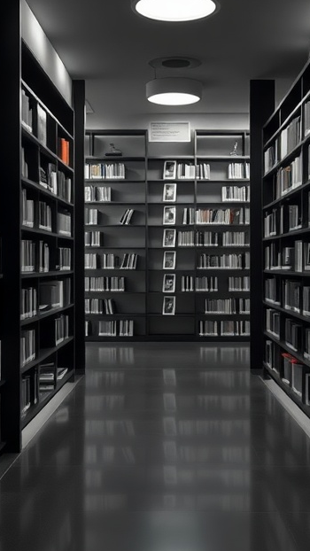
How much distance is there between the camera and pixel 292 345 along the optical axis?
660 cm

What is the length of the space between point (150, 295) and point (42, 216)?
19.4 feet

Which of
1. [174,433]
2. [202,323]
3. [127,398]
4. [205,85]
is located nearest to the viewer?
[174,433]

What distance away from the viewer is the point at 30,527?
137 inches

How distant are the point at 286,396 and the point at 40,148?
3.21 metres

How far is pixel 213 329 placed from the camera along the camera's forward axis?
463 inches

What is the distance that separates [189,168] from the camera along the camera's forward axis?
12.0m

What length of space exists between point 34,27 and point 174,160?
236 inches

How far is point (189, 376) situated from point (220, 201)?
185 inches

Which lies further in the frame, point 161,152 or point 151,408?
point 161,152

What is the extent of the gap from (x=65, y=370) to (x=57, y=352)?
0.71 feet

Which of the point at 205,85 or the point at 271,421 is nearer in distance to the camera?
the point at 271,421

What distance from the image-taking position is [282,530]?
3403mm

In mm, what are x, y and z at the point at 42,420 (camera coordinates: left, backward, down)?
(904, -5882, 1170)

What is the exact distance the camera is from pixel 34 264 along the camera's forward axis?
601 centimetres

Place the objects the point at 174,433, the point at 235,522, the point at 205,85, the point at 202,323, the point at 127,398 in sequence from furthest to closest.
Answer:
1. the point at 202,323
2. the point at 205,85
3. the point at 127,398
4. the point at 174,433
5. the point at 235,522

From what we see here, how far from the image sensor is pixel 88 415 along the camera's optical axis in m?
6.12

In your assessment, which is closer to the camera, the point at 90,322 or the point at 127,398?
the point at 127,398

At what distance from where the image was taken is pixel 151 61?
7987 mm

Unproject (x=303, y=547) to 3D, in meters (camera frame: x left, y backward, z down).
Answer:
(-0.65, -3.18, 1.20)

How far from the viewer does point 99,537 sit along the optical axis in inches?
131

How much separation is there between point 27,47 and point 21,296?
6.37 feet

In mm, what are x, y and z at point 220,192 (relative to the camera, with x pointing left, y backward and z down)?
(-1133, -12333, -1421)
